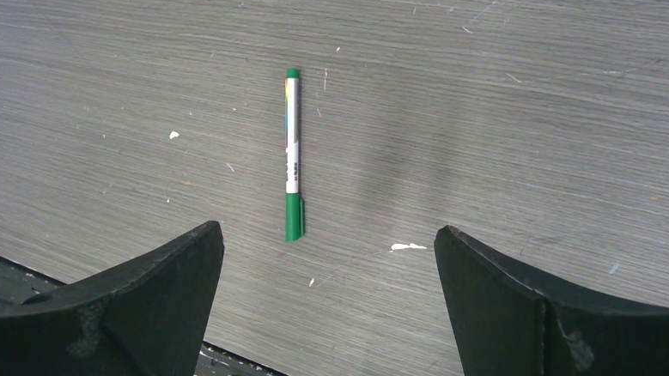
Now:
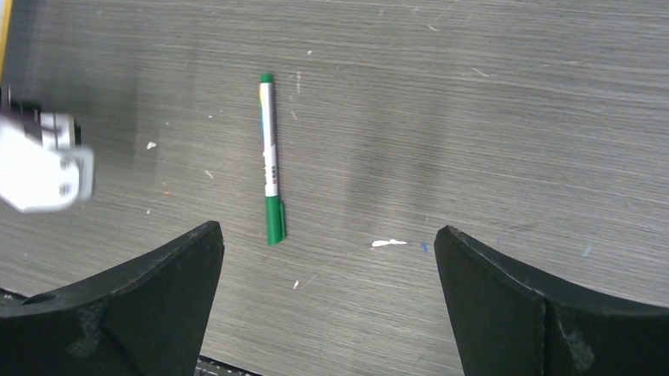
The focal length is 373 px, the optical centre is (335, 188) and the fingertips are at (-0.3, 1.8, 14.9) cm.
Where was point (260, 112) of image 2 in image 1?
[286, 108]
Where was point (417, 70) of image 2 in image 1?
[448, 73]
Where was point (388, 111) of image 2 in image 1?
[415, 113]
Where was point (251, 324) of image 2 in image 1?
[264, 319]
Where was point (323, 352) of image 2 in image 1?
[335, 351]
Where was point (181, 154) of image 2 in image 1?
[203, 146]
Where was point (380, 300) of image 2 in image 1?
[396, 303]
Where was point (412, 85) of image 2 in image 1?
[442, 88]
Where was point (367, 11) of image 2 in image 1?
[400, 9]
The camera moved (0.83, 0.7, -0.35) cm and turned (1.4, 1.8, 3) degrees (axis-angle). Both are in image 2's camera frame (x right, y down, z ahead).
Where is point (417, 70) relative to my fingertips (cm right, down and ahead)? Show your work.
Same point in image 1: (448, 73)
Lens distortion: small
Without the rotation = (448, 73) rotated by (-1.4, -1.8, -3) degrees = (429, 79)
Parallax in x = 429 - 417 = 12 px
Pixels from centre = 429 - 335 = 94 px
Depth = (focal length · move right - pixels from centre · move ahead) / parallax = (373 · 0.83 - 94 · (-0.35)) / 12 = (309.59 - (-32.9)) / 12 = 342.49 / 12 = 28.5 cm
Right of the camera = (x - centre x) · depth / focal length = (417 - 335) · 28.5 / 373 = 6.3 cm
Down from the camera = (y - centre y) · depth / focal length = (70 - 188) · 28.5 / 373 = -9.0 cm
Offset = (right, down, depth) - fingertips = (6.3, -9.0, 28.5) - (-0.3, 1.8, 14.9) = (6.6, -10.8, 13.6) cm
Between the fingers? no
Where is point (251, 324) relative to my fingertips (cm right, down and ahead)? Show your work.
Same point in image 1: (264, 319)
Lens distortion: small, but the point shifts too little to triangulate reliably
Depth by eye ≈ 34.0 cm
Right of the camera = (x - centre x) · depth / focal length = (251 - 335) · 34.0 / 373 = -7.7 cm
Down from the camera = (y - centre y) · depth / focal length = (324 - 188) · 34.0 / 373 = 12.4 cm
Offset = (right, down, depth) - fingertips = (-7.7, 12.4, 34.0) - (-0.3, 1.8, 14.9) = (-7.4, 10.6, 19.1) cm
Between the fingers? no
